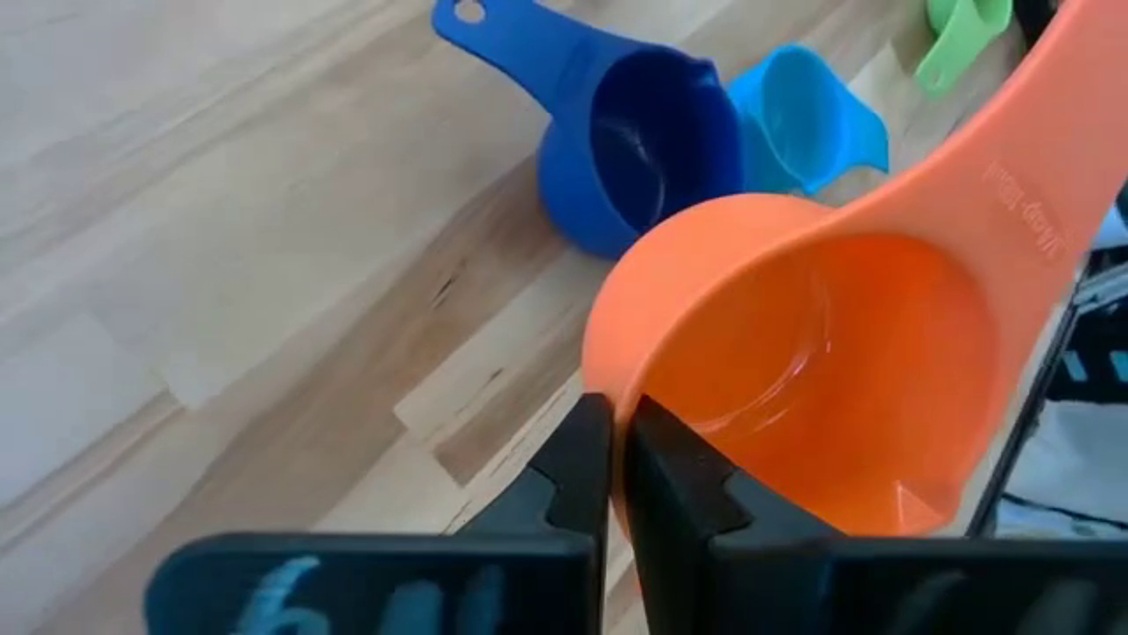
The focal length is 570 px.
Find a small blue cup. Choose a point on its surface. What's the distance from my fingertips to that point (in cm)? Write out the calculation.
Where the fingertips would meet: pixel (620, 422), depth ≈ 11.0 cm
Small blue cup: pixel (813, 133), depth ≈ 31.6 cm
Ahead = object depth - fingertip depth = 31.6 - 11.0 = 20.6 cm
Right of the fingertips ≈ 12.7 cm
Down from the fingertips ≈ -12.4 cm
Distance = sqrt(ahead^2 + right^2 + down^2) = sqrt(20.6^2 + 12.7^2 + (-12.4)^2) = 27.2 cm
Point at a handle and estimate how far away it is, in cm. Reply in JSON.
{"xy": [554, 53], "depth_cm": 20.4}
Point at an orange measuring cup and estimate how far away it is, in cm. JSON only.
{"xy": [823, 328], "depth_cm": 13.7}
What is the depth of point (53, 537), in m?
0.17
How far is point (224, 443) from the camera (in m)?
0.19
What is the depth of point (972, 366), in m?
0.11
